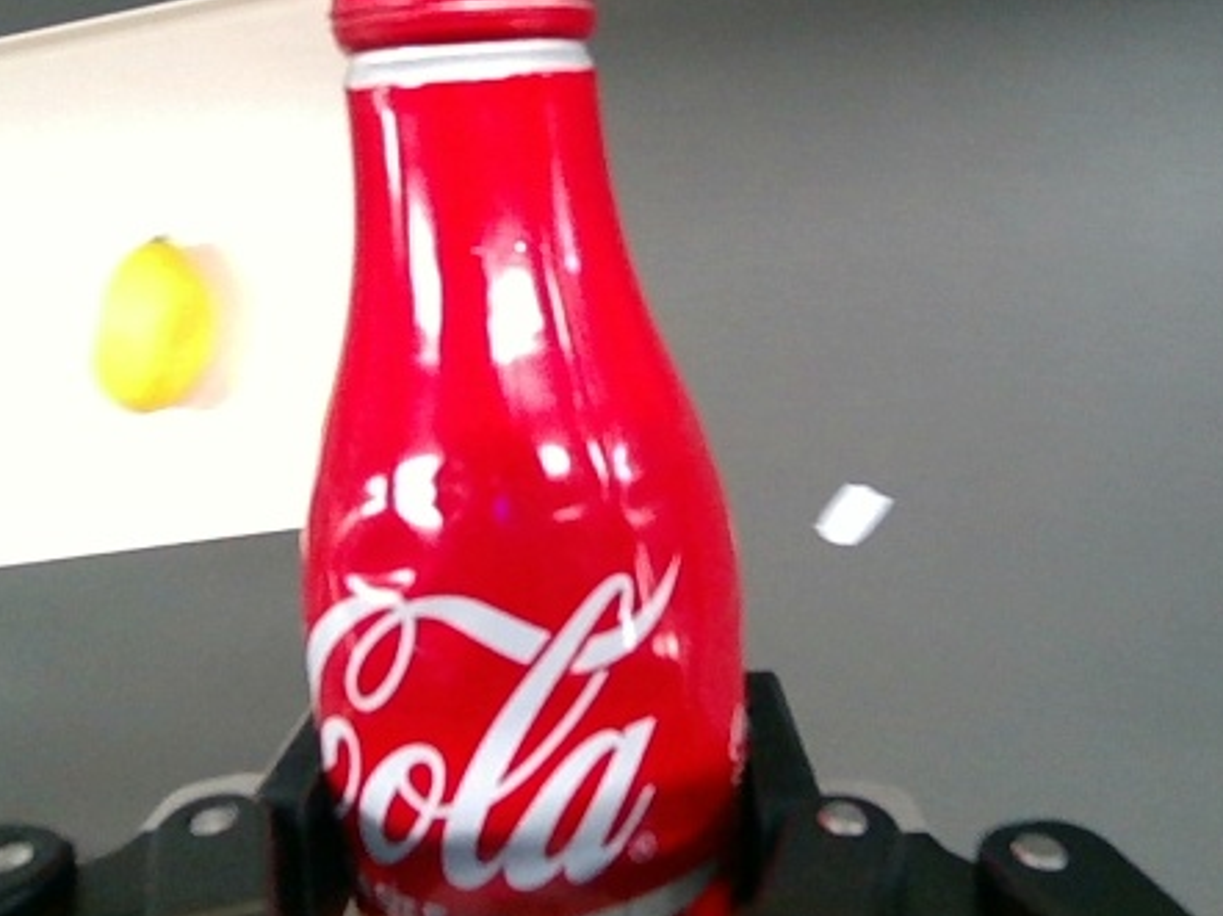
Toward the lemon, does the bottle need to move up or down in the image?
A) up
B) down
A
Moving the bottle toward the lemon: is that a move to the left or to the right in this view?
A) left
B) right
A
From this view, does the lemon appear narrower than 4 inches?
A) No
B) Yes
B
Does the bottle have to move farther from or closer to the camera to get to the lemon?
A) farther
B) closer
A
